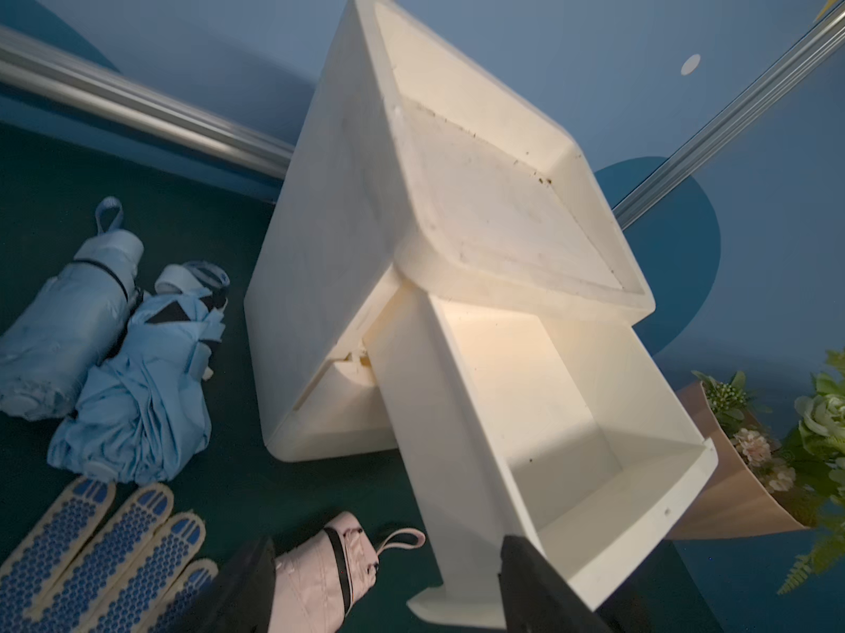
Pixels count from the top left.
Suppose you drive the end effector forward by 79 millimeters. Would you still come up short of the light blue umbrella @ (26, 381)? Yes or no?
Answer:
yes
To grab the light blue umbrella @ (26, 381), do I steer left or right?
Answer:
Left for the light blue umbrella @ (26, 381).
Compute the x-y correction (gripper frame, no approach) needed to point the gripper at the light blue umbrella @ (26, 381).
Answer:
It's 220 millimeters to the left and 27 millimeters down.
